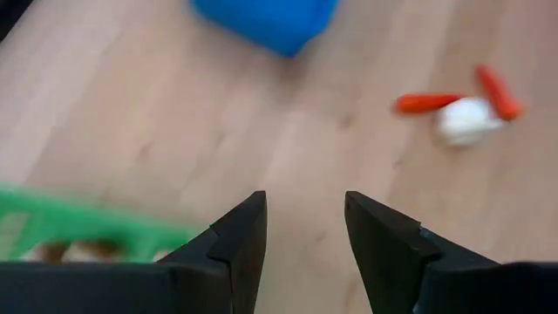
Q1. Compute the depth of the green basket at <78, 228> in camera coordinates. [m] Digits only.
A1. 0.179

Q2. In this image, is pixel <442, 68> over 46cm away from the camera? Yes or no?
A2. no

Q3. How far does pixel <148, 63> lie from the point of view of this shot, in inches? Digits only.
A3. 8.2

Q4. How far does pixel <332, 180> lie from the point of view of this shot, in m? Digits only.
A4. 0.212

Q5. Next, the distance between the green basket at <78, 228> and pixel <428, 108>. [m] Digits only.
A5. 0.268

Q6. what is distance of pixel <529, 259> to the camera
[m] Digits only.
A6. 0.223

